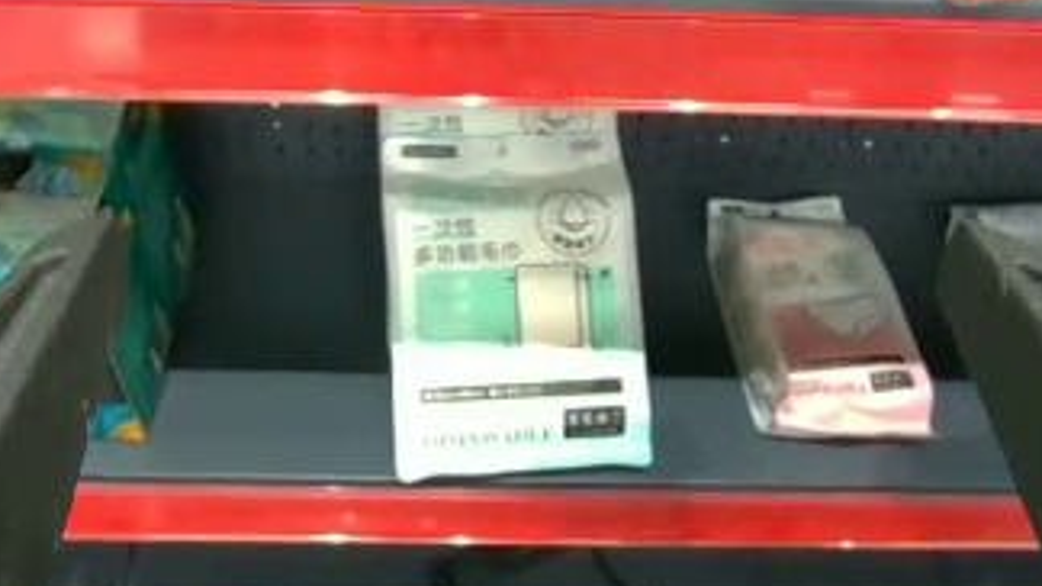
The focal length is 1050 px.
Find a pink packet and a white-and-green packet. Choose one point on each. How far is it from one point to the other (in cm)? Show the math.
Pink packet: at (818, 317), depth ≈ 76.9 cm
White-and-green packet: at (522, 284), depth ≈ 71.7 cm
Offset in the image plane ≈ 22.2 cm
Depth offset = 76.9 - 71.7 = 5.2 cm
Distance = √(offset in the image plane² + depth offset²) = √(22.2² + 5.2²) = 22.8 cm
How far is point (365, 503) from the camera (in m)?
0.711
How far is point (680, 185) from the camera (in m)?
0.857
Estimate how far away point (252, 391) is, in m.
0.765
